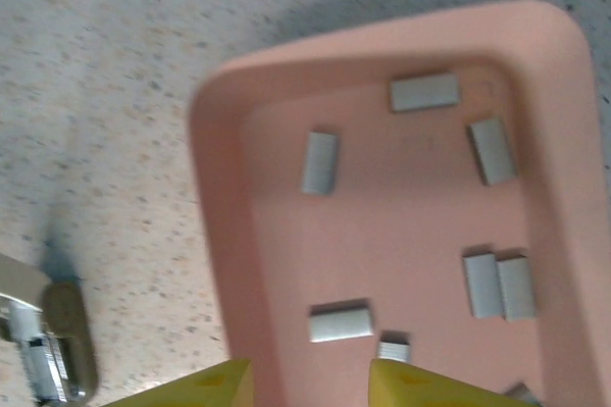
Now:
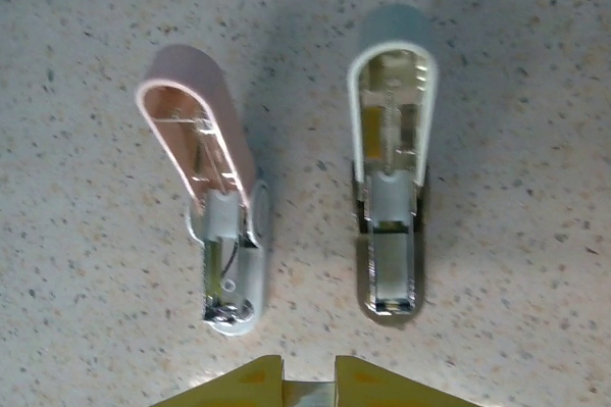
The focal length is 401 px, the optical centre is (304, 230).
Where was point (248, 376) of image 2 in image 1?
on the gripper
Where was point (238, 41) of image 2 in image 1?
out of view
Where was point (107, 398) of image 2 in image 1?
out of view
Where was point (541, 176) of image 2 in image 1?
[169, 282]
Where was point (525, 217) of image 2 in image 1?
[163, 315]
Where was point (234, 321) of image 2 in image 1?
out of view
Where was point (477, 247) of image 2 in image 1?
[132, 341]
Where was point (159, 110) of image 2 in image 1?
out of view
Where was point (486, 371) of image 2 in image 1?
out of view
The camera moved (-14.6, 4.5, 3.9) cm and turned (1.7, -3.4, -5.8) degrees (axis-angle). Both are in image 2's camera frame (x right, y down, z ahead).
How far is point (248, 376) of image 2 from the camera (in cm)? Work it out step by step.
Match in image 1: it moves with the camera, so can't triangulate
Depth ≈ 7.9 cm
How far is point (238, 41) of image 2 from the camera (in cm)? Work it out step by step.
Match in image 1: out of view, so can't triangulate
Depth ≈ 17.0 cm
